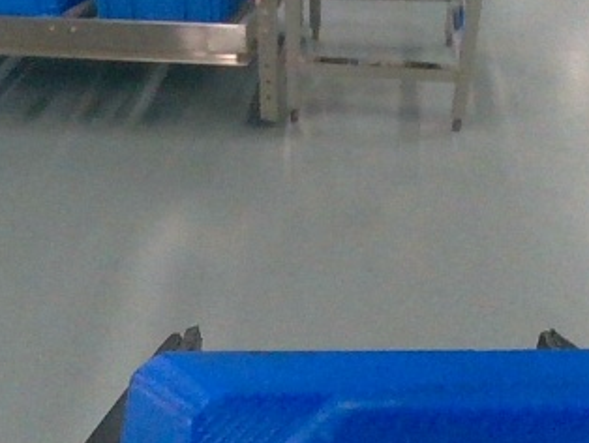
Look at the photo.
The depth of pixel (409, 400) is 6.5 centimeters.
The depth of pixel (316, 393) is 6.7 centimeters.
The depth of pixel (87, 21) is 190.7 centimeters.
The depth of pixel (396, 389) is 6.6 centimeters.
